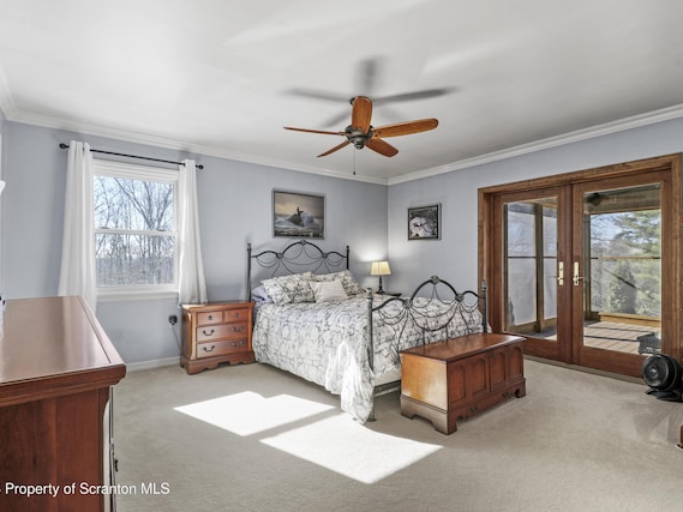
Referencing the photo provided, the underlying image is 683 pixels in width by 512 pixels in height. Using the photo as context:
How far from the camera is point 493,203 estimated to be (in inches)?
207

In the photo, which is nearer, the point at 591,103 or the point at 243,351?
the point at 591,103

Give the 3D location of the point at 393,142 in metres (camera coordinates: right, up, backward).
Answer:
(0.61, 1.35, -4.54)

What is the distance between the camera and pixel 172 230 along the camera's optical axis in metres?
4.60

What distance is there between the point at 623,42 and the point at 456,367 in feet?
7.94

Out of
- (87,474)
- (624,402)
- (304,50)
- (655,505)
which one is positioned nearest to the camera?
(87,474)

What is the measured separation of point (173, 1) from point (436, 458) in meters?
3.06

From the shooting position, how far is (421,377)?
9.59ft

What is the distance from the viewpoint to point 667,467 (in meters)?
2.32

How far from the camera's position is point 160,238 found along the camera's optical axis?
457 centimetres

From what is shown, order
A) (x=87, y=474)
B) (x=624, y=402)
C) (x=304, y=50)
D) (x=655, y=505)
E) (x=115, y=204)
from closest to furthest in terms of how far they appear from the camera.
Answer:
(x=87, y=474)
(x=655, y=505)
(x=304, y=50)
(x=624, y=402)
(x=115, y=204)

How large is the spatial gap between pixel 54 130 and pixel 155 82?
5.39 feet

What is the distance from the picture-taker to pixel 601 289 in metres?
4.28

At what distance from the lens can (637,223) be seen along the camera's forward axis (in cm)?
400

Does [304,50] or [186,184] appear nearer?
[304,50]

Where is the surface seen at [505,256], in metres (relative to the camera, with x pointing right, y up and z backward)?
(2.22, 0.00, -5.18)

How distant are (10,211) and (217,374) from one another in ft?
8.34

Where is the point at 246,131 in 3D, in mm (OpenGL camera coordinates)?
(-1031, 1358, -4170)

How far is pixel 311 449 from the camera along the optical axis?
2.53 metres

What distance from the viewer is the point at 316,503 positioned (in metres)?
1.97

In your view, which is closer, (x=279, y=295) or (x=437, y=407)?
(x=437, y=407)

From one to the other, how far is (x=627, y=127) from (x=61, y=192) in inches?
228

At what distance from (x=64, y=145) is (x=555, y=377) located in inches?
220
